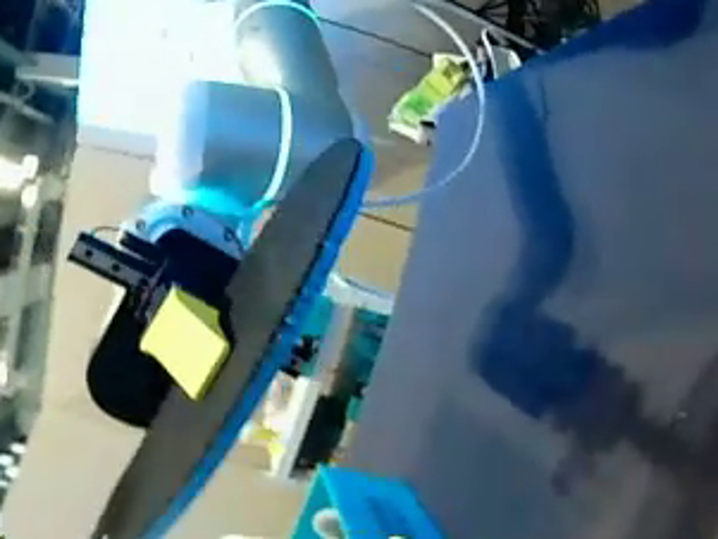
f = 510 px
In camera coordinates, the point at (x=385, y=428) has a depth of 0.85 metres.
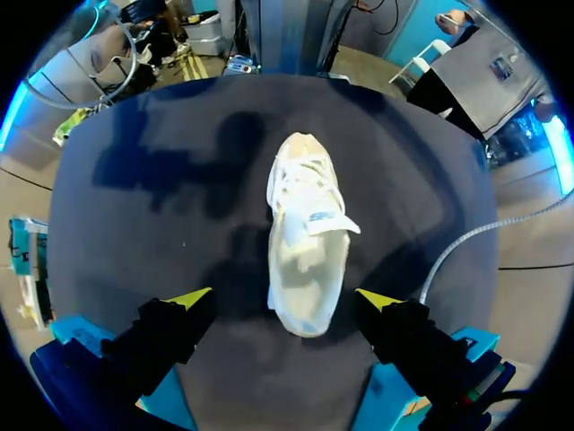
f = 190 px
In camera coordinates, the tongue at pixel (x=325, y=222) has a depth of 0.15 metres.
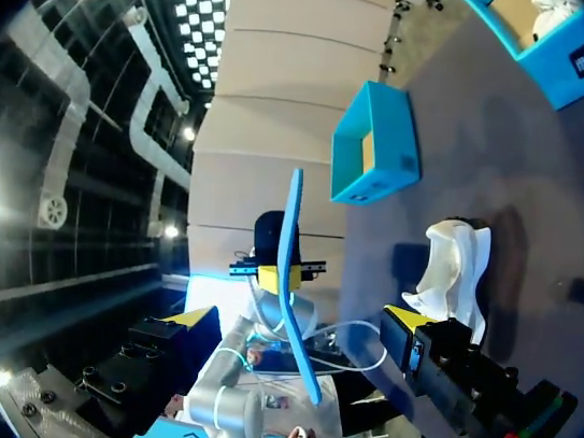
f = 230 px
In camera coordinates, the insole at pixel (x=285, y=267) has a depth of 0.20 metres.
